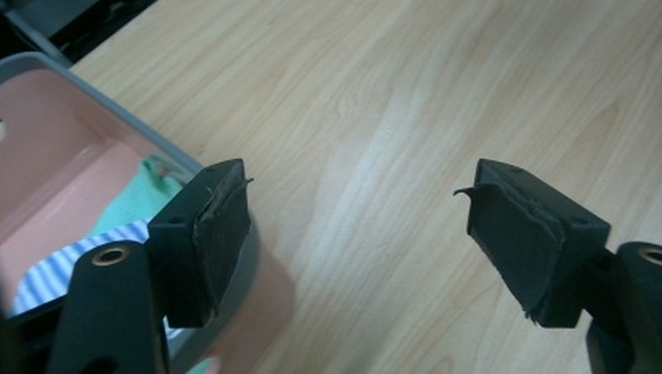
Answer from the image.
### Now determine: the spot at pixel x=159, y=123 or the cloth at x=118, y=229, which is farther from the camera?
spot at pixel x=159, y=123

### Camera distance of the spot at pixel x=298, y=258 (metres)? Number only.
0.221

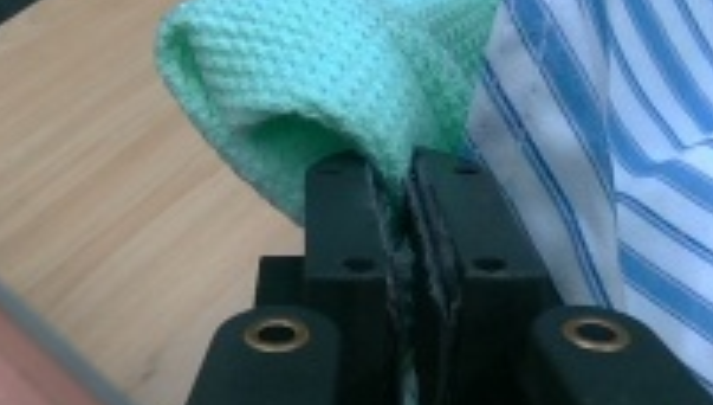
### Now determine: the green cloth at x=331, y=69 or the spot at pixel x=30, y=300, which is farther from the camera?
spot at pixel x=30, y=300

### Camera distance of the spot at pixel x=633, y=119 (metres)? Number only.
0.118

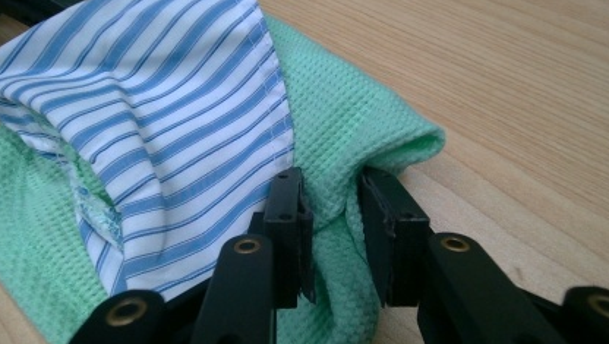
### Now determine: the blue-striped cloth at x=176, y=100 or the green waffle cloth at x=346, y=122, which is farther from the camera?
blue-striped cloth

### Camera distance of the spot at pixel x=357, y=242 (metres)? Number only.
0.088

